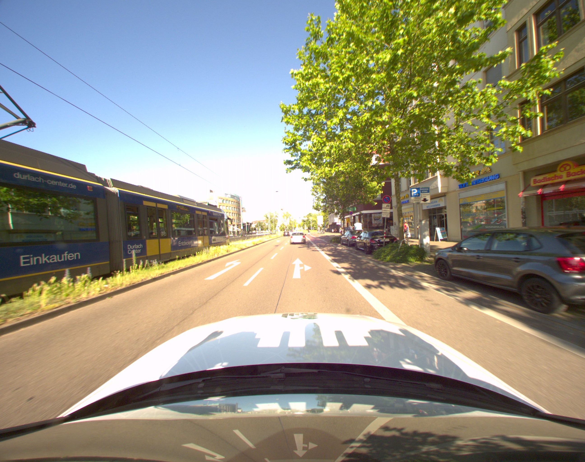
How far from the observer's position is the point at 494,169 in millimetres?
12526

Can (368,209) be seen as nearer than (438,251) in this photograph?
No

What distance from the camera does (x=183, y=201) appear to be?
11670mm

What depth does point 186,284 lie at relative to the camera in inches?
247

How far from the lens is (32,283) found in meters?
4.77

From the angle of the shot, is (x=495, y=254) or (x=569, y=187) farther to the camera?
(x=569, y=187)

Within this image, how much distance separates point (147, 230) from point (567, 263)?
11217mm

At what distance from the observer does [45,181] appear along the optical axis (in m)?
5.10

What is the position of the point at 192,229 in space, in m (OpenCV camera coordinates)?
(-5.72, -0.01, 12.04)

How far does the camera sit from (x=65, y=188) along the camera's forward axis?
18.2 ft

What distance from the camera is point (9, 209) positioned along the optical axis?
6.28 m

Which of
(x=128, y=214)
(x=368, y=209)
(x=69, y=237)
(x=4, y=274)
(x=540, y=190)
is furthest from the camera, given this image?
(x=368, y=209)

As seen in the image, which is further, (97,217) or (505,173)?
(505,173)

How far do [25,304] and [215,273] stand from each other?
4374 mm

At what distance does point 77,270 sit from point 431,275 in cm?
1002

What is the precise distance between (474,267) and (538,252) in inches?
53.8

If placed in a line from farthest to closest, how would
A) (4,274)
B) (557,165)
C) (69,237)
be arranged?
(557,165) > (69,237) > (4,274)

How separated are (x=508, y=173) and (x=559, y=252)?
1129 centimetres

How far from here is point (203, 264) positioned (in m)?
10.1

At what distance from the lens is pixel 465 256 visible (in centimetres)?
536

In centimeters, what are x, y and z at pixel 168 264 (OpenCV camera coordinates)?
(-511, 136, 873)

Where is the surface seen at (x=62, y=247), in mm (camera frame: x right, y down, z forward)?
(-5776, 426, 5409)

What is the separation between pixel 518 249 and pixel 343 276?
4117mm
